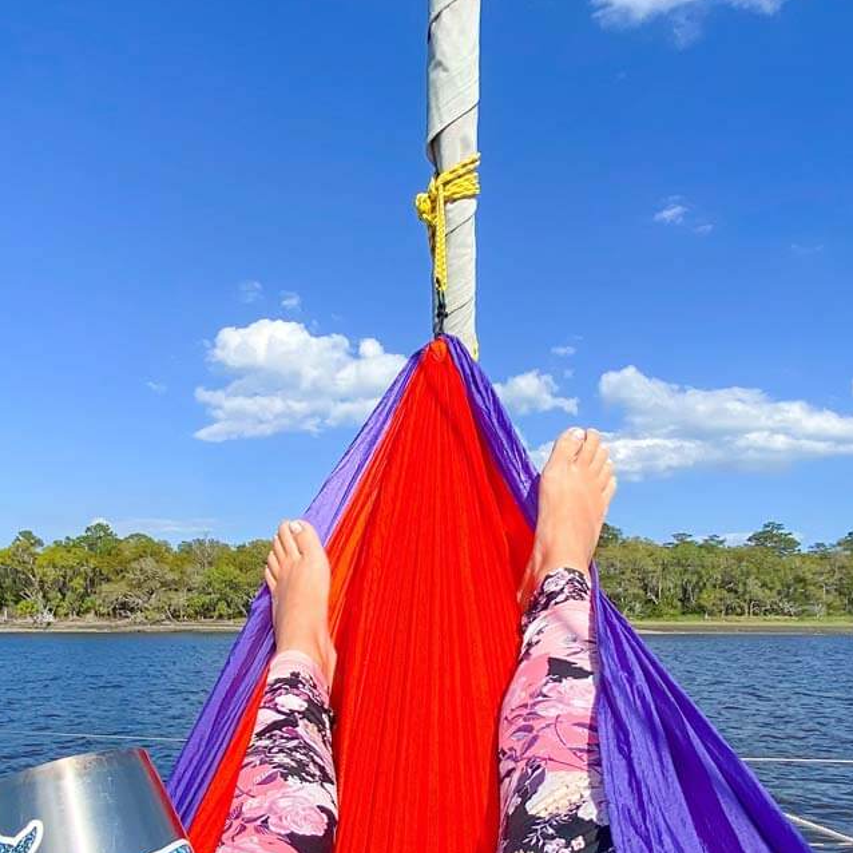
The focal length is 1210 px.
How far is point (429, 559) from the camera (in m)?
2.25
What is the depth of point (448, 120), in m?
2.07
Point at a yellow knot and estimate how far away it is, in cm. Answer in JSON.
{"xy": [440, 210], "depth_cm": 211.2}
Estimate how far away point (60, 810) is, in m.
0.90
